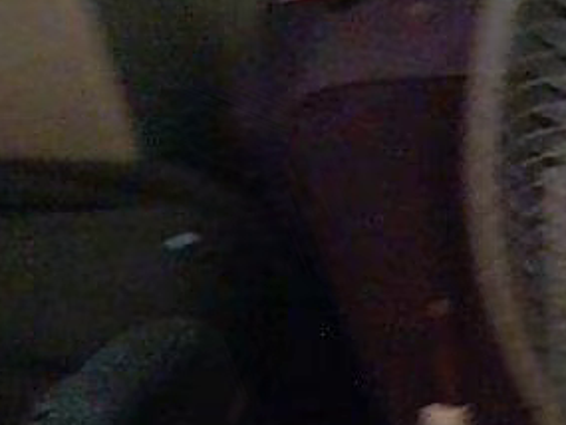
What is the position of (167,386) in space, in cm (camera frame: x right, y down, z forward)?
(-1.1, 1.7, 8.2)

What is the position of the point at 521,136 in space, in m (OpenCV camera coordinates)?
(0.076, -0.025, 0.256)

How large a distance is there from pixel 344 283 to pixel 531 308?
31.5 cm

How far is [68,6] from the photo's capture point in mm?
534

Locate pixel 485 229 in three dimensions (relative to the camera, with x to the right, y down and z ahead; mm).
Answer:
(70, 6, 277)

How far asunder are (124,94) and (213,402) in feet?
1.63

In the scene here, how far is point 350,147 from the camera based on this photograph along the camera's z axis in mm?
539

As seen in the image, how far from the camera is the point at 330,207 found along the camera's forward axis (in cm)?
56.5

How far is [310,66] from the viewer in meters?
0.56

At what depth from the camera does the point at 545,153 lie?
258mm

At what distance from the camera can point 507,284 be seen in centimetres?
28.7

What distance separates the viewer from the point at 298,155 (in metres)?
0.55

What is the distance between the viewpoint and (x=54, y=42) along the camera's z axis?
0.55m

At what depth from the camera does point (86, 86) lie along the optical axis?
56.1 centimetres

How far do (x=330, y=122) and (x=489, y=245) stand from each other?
10.46 inches
